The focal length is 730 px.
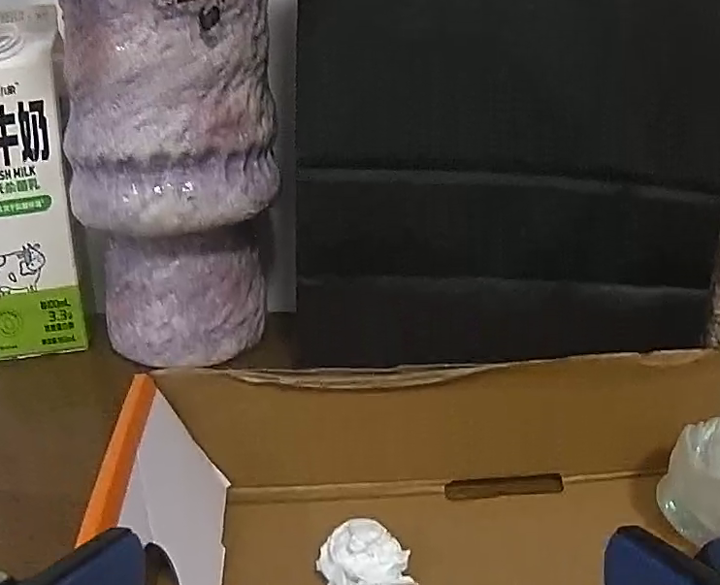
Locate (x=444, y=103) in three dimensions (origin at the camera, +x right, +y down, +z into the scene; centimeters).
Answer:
(4.6, -10.5, 39.1)

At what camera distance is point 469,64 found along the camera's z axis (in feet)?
1.256

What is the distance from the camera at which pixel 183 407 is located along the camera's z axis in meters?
0.311

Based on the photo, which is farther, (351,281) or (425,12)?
(351,281)

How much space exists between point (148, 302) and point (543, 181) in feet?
0.814

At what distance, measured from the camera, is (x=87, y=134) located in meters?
0.390

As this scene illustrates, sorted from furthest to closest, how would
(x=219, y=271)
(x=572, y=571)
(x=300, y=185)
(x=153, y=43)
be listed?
(x=219, y=271) → (x=300, y=185) → (x=153, y=43) → (x=572, y=571)

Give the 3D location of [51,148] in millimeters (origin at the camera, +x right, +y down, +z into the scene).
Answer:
(-194, -93, 424)

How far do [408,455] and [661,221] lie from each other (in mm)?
211

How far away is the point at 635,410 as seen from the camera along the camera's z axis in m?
0.330

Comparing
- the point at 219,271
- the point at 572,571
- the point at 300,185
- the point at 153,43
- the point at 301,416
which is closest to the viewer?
the point at 572,571

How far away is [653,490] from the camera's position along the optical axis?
334 millimetres

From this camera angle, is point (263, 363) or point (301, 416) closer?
point (301, 416)

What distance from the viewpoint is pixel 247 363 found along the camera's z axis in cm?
46.2

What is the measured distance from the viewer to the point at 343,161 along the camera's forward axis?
403 millimetres

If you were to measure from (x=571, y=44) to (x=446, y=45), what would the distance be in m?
0.069

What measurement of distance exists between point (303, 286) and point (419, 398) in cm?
13.2

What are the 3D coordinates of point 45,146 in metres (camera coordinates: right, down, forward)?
(-0.198, -0.095, 0.422)

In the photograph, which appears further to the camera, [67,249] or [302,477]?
[67,249]

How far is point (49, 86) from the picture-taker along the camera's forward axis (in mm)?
409

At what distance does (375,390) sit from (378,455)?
1.37 inches

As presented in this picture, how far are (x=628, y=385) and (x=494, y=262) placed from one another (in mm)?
125

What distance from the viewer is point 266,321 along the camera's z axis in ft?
1.663
